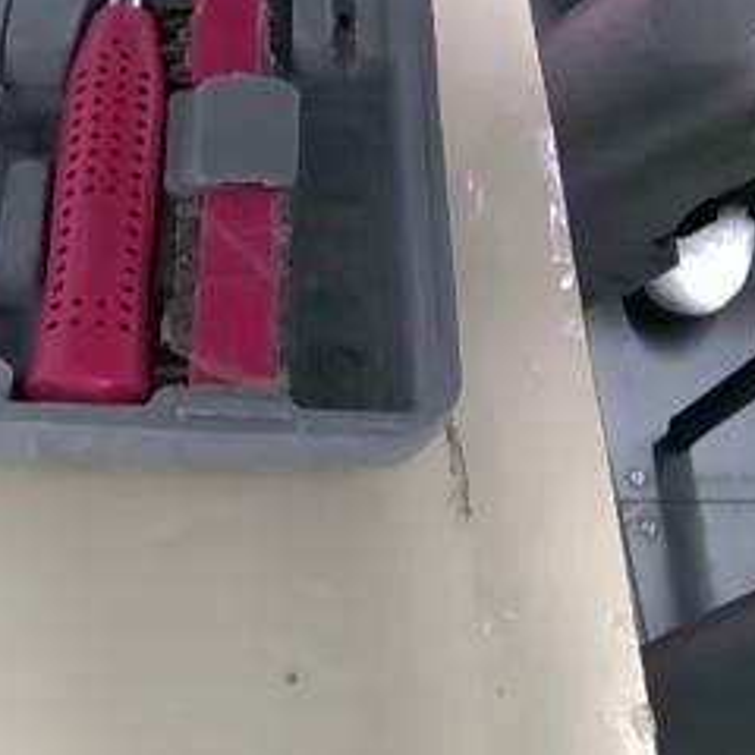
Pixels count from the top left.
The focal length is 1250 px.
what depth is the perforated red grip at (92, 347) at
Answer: 9.1in
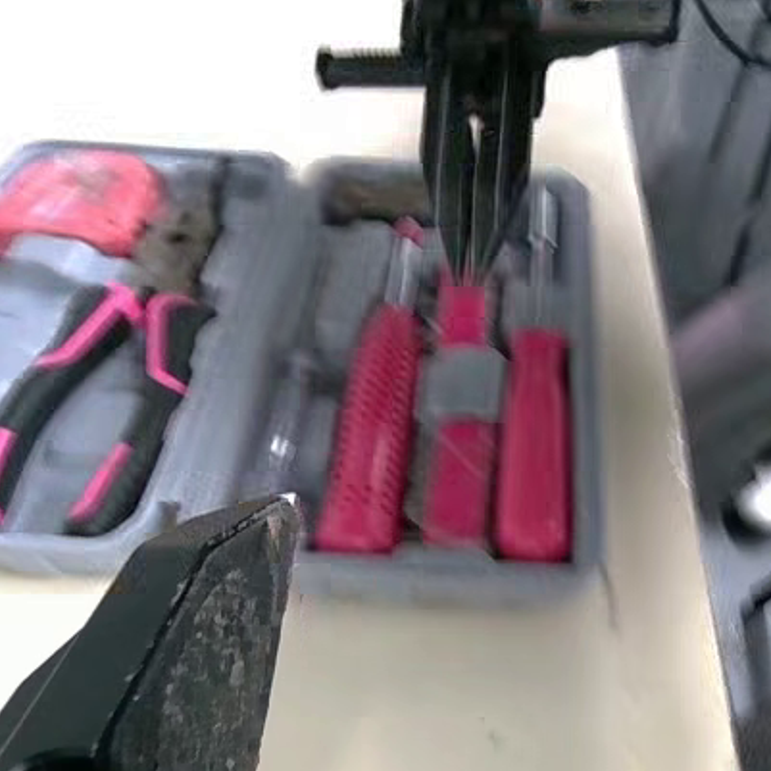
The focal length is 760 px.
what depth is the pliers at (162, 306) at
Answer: 10.3in
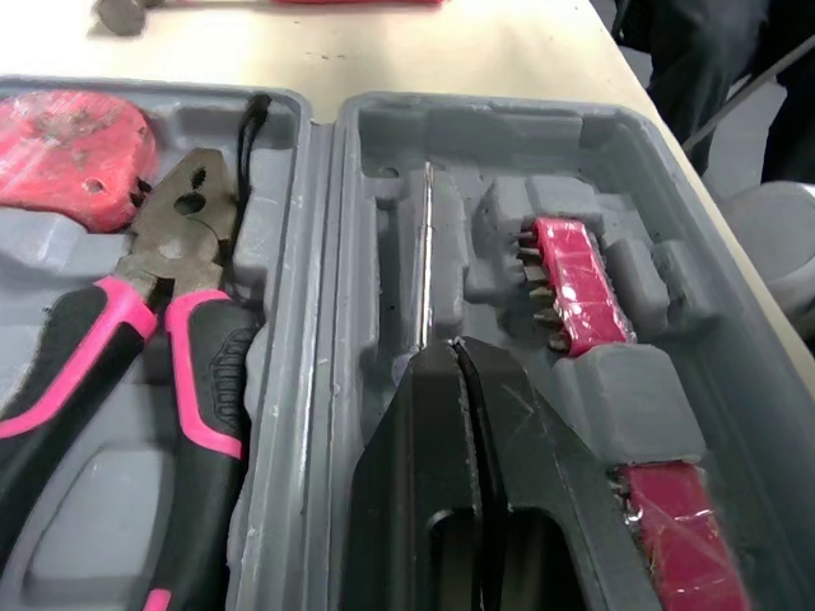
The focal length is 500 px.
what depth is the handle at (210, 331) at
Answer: 4.7in
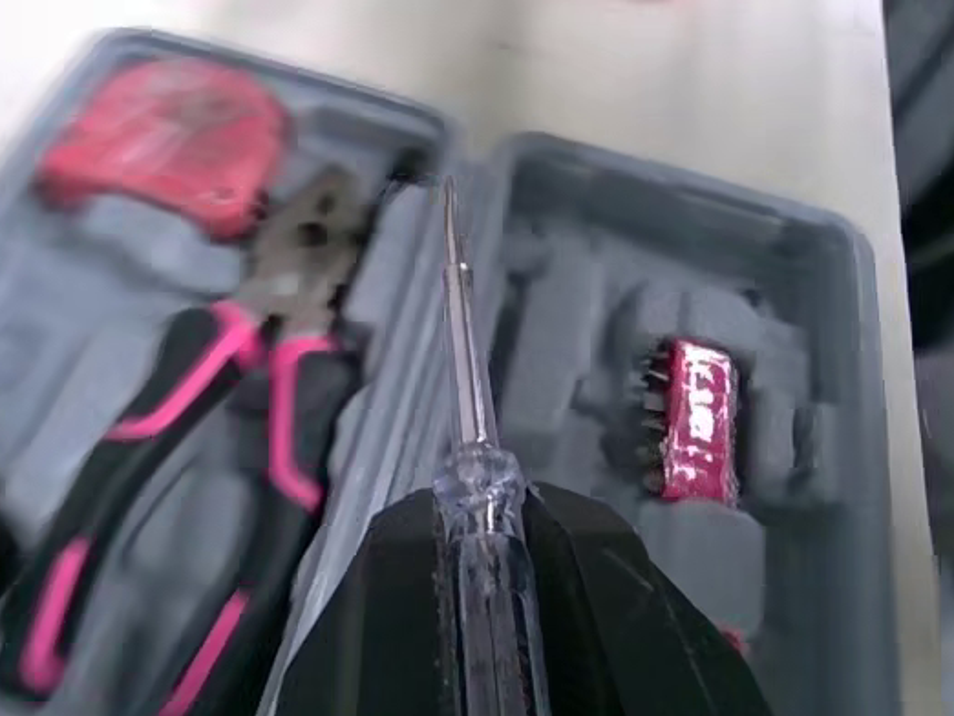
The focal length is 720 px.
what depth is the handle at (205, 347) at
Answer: 6.8in
